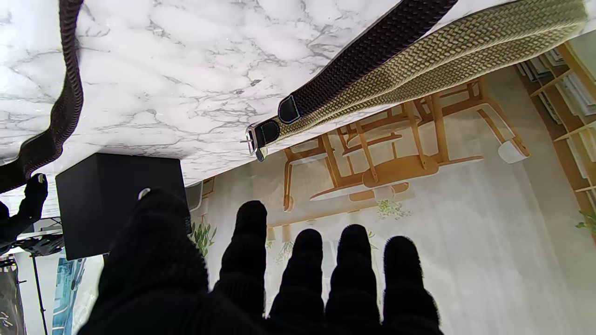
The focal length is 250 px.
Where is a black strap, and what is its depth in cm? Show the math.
Position in the image: (404, 24)
Edges: (353, 41), (375, 68)
Apparent span = sqrt((375 - 353)**2 + (68 - 41)**2) = 35 px
True span ~ 3.2 cm
Depth = focal length * true span / apparent span = 250 * 3.2 / 35 = 22.9 cm
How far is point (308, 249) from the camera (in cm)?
14.3
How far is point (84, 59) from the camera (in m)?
0.18
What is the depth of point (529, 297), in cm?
50.3
